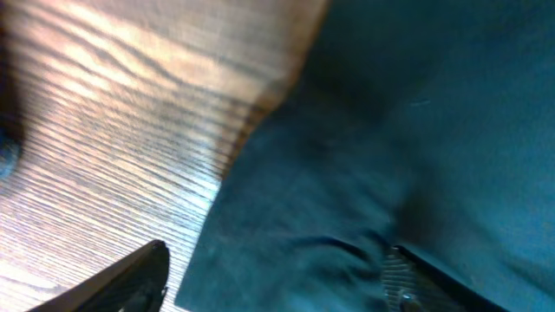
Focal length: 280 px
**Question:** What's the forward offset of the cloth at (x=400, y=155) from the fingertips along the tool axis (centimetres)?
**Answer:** 1.8 cm

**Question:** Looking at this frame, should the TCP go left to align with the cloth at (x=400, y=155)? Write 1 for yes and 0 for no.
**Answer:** 0

